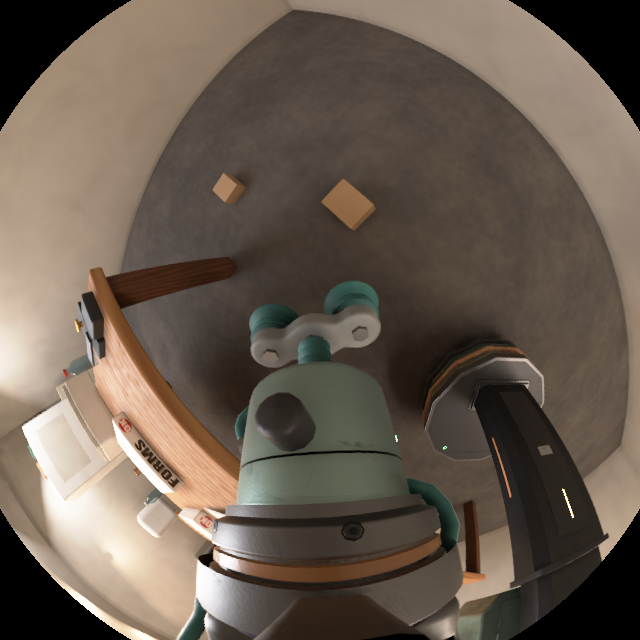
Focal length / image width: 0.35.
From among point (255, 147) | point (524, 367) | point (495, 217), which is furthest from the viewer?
point (255, 147)

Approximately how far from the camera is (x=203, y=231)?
43.17 inches

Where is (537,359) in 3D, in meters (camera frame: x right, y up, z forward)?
(1.089, -0.198, 0.731)

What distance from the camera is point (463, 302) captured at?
80.7 centimetres

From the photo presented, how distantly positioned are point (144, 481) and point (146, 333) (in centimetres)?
217.8

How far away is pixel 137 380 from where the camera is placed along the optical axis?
0.427 meters

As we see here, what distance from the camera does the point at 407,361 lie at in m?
0.961

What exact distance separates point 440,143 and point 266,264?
978 mm

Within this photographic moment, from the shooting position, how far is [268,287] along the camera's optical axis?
1.069 metres

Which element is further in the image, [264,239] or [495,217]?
[264,239]

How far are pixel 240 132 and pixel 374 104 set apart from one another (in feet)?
2.307

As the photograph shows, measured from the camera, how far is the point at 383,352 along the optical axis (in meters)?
0.985

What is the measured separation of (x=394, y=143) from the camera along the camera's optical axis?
2.272ft

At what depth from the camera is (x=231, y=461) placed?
0.429 meters

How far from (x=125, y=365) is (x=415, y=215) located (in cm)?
110.7

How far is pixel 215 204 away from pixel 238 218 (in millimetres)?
198

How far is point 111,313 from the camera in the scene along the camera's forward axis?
1.362 ft

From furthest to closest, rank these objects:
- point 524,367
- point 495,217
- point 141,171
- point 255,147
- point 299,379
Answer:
point 141,171
point 255,147
point 495,217
point 524,367
point 299,379

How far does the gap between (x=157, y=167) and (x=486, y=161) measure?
6.644 feet

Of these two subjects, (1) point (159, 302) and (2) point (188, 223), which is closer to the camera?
(2) point (188, 223)

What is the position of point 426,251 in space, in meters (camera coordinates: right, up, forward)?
(0.428, 0.275, 0.801)

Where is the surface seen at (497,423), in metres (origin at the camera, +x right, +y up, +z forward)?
(0.509, -0.297, 0.451)

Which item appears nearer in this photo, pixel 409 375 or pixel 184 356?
pixel 409 375
